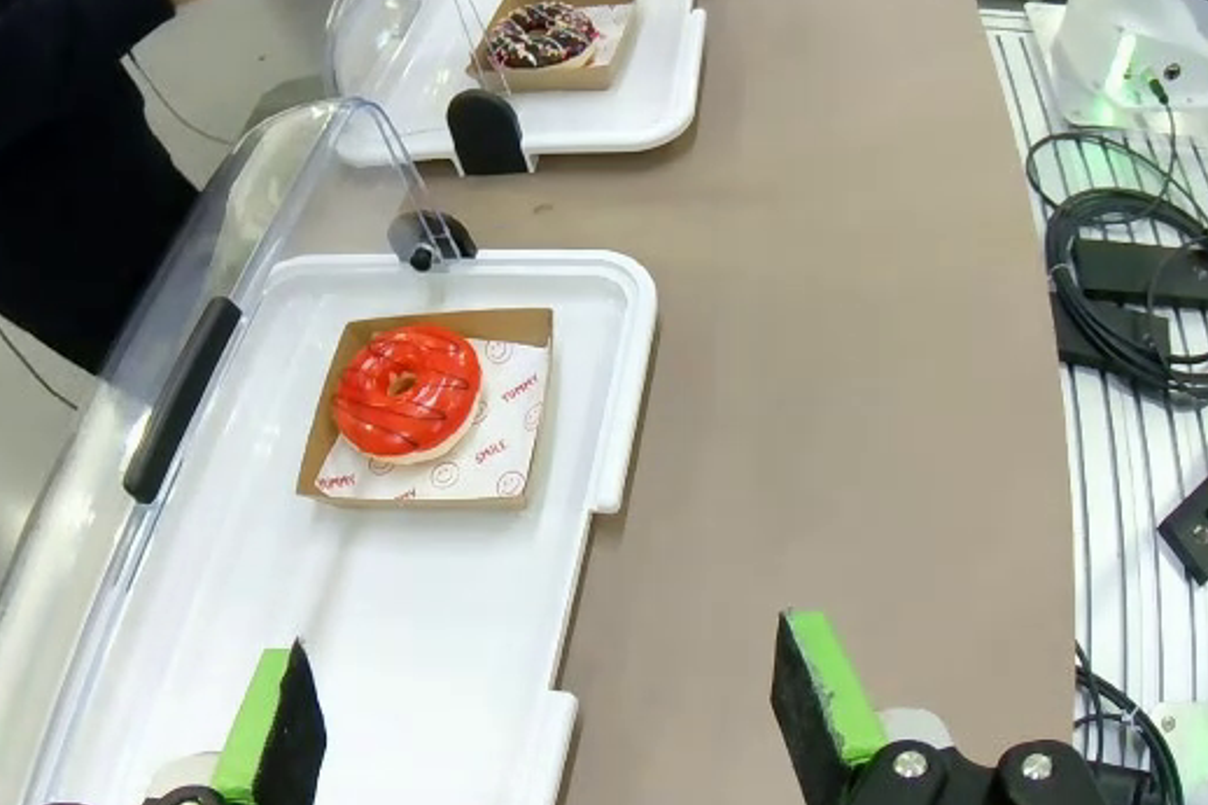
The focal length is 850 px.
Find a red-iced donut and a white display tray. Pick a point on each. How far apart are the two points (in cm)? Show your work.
Red-iced donut: pixel (409, 390), depth: about 50.0 cm
White display tray: pixel (427, 612), depth: about 45.0 cm
Difference in the image plane: about 12.2 cm
Depth difference = 50.0 - 45.0 = 5.0 cm
Total distance = sqrt(difference in the image plane^2 + depth difference^2) = sqrt(12.2^2 + 5.0^2) = 13.2 cm
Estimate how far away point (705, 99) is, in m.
0.64
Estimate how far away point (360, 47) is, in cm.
64.4
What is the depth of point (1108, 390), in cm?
56.4
